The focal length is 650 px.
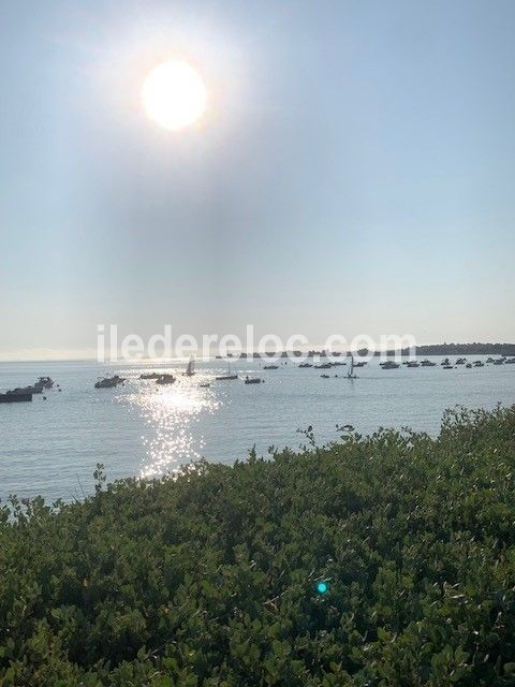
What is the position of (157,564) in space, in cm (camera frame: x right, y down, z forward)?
(-85, 187, 552)

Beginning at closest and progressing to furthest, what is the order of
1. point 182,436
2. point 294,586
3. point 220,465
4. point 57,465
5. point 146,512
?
1. point 294,586
2. point 146,512
3. point 220,465
4. point 57,465
5. point 182,436

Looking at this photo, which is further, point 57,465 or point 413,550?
point 57,465

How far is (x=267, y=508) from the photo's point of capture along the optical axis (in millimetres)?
6906

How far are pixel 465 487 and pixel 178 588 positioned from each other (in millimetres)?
3549

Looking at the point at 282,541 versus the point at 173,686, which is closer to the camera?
the point at 173,686

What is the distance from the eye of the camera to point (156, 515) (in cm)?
691

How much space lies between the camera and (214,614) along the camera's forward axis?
15.8 ft

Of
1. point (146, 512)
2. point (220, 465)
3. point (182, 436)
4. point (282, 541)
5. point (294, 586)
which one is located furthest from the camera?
point (182, 436)

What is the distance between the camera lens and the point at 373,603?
16.3 feet

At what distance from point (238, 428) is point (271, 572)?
4452 centimetres

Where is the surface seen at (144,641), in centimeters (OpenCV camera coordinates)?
(-82, 215, 470)

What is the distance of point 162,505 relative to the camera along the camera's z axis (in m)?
7.42

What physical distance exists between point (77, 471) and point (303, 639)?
2845 cm

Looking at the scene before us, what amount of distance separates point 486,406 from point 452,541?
2120 inches

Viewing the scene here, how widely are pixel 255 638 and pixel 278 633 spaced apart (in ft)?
0.52

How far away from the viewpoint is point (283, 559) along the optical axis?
17.7 feet

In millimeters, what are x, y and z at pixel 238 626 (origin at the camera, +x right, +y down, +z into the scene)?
(-127, 1915, 4414)

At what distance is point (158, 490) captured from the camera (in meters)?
8.16

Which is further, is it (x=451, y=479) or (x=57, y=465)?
(x=57, y=465)

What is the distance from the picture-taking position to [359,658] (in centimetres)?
420

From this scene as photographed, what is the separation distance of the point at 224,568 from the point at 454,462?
164 inches

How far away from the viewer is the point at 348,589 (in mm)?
4969
